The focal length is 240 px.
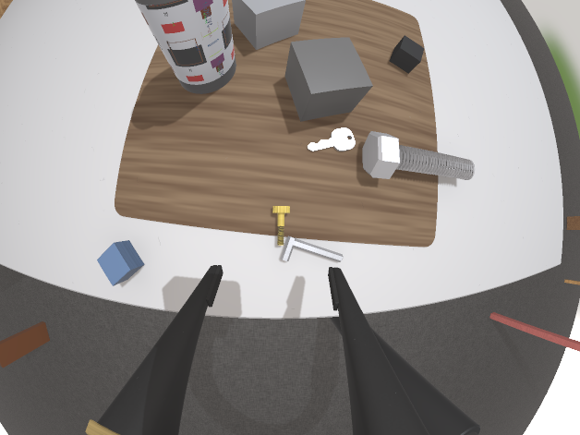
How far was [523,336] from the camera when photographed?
3.973ft

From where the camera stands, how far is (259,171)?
170 millimetres

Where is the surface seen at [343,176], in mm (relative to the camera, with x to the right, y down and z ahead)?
(40, -31, 176)

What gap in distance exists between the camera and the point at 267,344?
978 mm

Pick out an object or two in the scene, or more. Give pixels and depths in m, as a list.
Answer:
- bolt (281,221): 0.163 m
- bottle (187,18): 0.083 m
- block (325,77): 0.130 m
- cube (120,261): 0.136 m
- hex key (308,248): 0.167 m

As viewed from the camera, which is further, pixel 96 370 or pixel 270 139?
pixel 96 370

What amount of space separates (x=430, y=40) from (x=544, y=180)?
281 mm

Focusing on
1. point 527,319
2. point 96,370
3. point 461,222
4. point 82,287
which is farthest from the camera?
point 527,319

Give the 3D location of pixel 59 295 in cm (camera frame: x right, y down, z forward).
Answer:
(-130.7, 45.5, 85.0)

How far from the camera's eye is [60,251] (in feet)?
0.489

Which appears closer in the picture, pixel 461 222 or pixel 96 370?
pixel 461 222

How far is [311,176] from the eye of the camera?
0.174 m

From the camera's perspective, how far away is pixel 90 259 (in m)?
0.154

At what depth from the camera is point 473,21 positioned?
207 millimetres

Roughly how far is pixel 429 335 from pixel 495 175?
1.261m

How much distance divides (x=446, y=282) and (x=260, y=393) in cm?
117.9

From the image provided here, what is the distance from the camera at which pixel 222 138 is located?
167 millimetres

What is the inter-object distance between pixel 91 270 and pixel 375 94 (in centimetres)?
29.3
